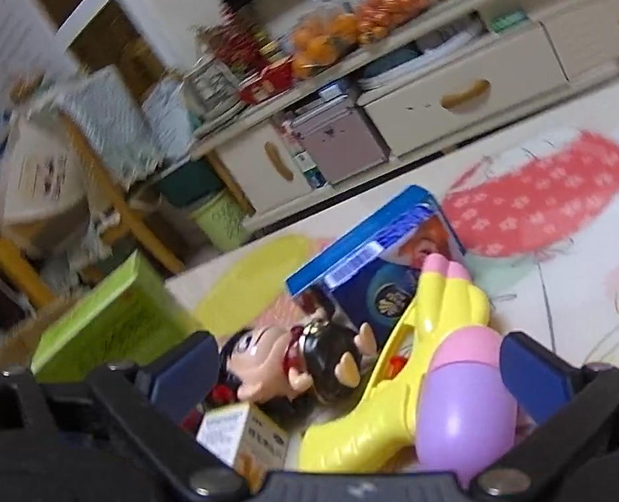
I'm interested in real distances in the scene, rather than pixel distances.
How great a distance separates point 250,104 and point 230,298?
1132mm

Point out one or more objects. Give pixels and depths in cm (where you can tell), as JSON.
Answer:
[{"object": "big-headed cartoon figurine", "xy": [266, 365], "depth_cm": 26.0}, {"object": "flat blue box", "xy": [370, 253], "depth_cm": 27.4}, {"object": "glossy yellow plastic water pistol", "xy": [403, 354]}]

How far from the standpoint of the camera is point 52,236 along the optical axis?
1.712 m

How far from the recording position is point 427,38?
1266mm

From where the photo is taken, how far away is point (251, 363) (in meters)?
0.264

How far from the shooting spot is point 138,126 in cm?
174.9

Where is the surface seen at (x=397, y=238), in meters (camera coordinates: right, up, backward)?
(0.050, 0.007, -0.276)

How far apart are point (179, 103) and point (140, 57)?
28.8 centimetres

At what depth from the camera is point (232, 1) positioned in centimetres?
150.8

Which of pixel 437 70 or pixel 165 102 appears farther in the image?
pixel 165 102

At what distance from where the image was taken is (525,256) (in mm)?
283

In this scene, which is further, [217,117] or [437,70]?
[217,117]

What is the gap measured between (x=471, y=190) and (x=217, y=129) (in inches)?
52.39

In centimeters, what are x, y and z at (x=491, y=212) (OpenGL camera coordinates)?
(13.4, 2.8, -34.1)

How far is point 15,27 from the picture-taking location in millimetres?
1852

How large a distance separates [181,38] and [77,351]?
1.711 metres

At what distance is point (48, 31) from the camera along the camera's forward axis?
1813 mm

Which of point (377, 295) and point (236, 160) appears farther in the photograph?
point (236, 160)
